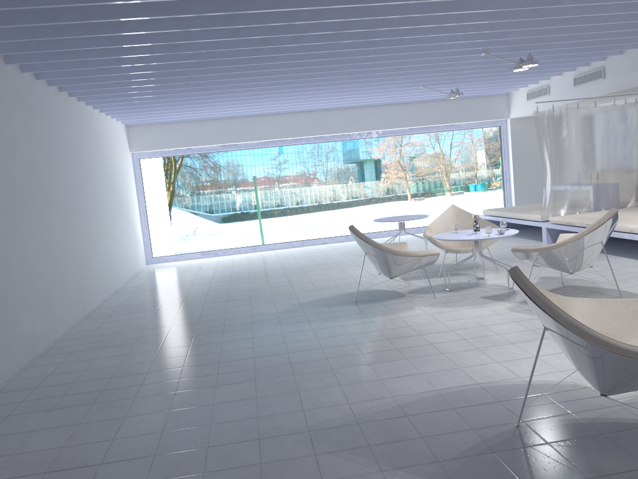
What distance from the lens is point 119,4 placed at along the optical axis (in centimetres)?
379

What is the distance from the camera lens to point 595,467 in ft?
7.18

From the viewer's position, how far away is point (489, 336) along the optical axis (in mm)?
3954

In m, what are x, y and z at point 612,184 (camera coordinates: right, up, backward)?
(4.18, 0.78, -7.86)

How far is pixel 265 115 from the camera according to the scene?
9.85m

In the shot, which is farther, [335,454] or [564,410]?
[564,410]

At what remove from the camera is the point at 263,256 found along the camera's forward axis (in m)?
9.58

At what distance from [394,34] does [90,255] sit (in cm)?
424

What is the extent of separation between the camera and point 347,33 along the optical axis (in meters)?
5.05

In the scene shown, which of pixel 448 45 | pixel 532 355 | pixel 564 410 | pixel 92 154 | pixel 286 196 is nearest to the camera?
pixel 564 410

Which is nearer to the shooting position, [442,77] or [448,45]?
[448,45]

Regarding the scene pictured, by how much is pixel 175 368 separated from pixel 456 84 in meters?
6.75

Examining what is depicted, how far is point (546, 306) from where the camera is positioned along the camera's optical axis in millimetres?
2304

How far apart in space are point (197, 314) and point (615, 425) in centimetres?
403

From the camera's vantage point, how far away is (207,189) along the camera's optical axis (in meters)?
11.6

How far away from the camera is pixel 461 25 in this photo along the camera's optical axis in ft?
17.0

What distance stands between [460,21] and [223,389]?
12.0 feet

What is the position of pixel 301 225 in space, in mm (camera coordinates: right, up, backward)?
(-370, 302, -11920)

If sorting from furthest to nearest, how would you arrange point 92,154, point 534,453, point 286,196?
point 286,196, point 92,154, point 534,453

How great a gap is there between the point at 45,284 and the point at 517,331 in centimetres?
406

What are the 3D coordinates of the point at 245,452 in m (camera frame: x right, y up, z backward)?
(-0.34, -1.00, -2.59)

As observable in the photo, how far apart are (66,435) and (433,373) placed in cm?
211

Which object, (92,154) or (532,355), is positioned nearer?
(532,355)
